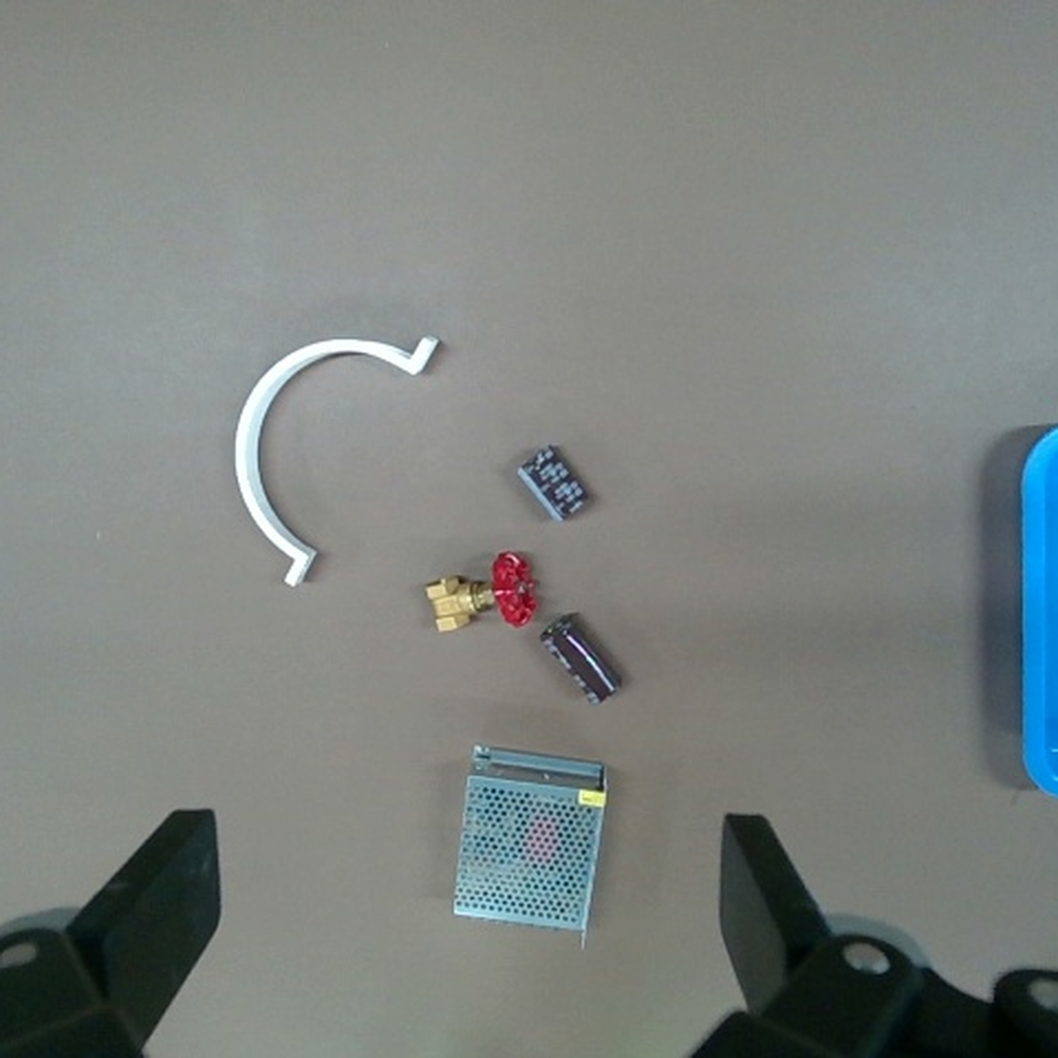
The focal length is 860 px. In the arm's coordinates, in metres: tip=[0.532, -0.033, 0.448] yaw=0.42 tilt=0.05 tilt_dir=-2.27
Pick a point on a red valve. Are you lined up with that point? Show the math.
Red valve: at (512, 585)
Going straight down, the gripper lands at: (538, 554)
Offset right in the image ≈ -0.016 m
Offset up in the image ≈ -0.015 m
Image right, in the arm's axes = (cos(yaw), sin(yaw)) = (cos(0.42), sin(0.42)) = (0.913, 0.408)
Image up, in the arm's axes = (-sin(yaw), cos(yaw)) = (-0.408, 0.913)
Move = offset right × image right + offset up × image up = -0.016 × (0.913, 0.408) + (-0.015) × (-0.408, 0.913) = (-0.008, -0.020) m
Goal = tip + move = (0.532, -0.033) + (-0.008, -0.020) = (0.524, -0.053) m
Distance to move = √((-0.008)² + (-0.020)²) = 0.022 m
Lined up (within 0.02 m)? 0.022 ≥ 0.02, so no
